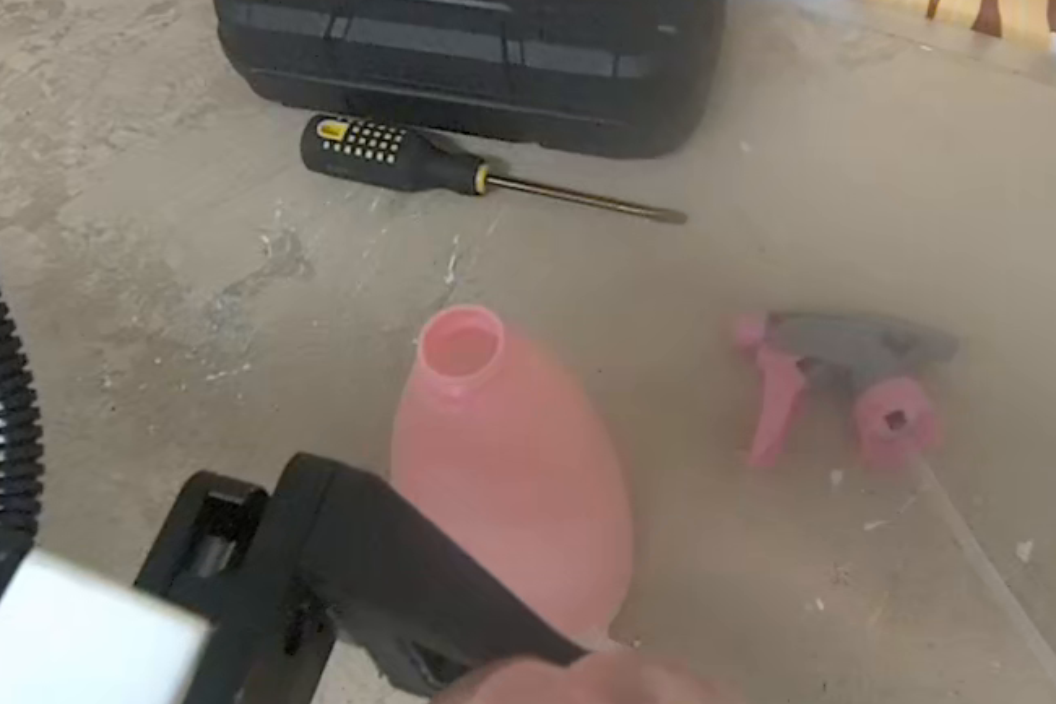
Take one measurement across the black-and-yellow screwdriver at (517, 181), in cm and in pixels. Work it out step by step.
Real size ≈ 18.8 cm
Edge pixels: (299, 140), (682, 213)
Size in pixels = √((682 - 299)² + (213 - 140)²) = 390 px
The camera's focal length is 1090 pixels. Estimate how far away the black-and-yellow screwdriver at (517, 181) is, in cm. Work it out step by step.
Distance from the camera = focal length × real size / size in pixels = 1090 × 18.8 / 390 = 52.5 cm
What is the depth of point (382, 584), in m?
0.192
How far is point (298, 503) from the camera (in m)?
0.195
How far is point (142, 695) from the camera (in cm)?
11.4
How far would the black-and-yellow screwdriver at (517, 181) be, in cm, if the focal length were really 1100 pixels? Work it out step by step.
Distance from the camera = focal length × real size / size in pixels = 1100 × 18.8 / 390 = 53.0 cm
